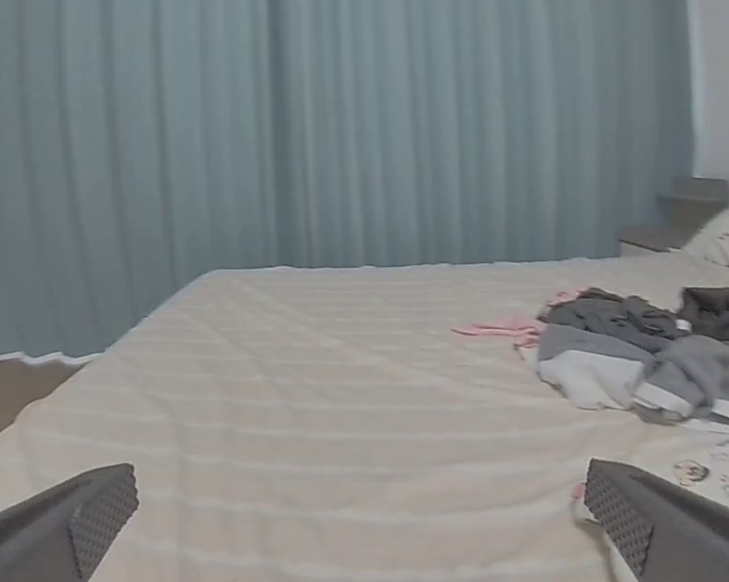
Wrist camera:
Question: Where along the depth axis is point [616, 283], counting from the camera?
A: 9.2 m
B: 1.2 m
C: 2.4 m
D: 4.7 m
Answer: B: 1.2 m

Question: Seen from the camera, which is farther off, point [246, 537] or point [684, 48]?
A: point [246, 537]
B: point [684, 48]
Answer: B: point [684, 48]

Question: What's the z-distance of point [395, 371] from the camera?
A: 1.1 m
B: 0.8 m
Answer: B: 0.8 m

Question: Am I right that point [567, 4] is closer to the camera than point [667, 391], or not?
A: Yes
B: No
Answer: B: No

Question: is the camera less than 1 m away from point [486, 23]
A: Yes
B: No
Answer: B: No

